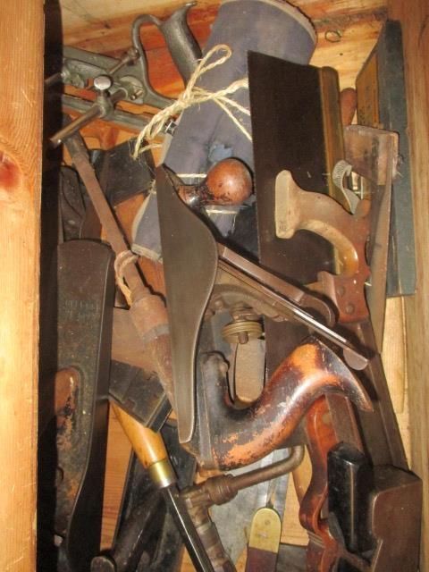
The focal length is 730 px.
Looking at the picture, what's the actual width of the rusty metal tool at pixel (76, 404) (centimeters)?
About 5.2 centimeters
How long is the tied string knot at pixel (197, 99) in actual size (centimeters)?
About 10.7 centimeters
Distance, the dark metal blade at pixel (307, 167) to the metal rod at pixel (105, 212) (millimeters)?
About 170 millimeters
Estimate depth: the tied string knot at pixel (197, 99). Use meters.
About 0.571 meters
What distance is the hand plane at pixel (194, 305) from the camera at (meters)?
About 0.495 meters
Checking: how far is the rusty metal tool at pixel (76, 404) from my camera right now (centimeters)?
About 59.3 centimeters
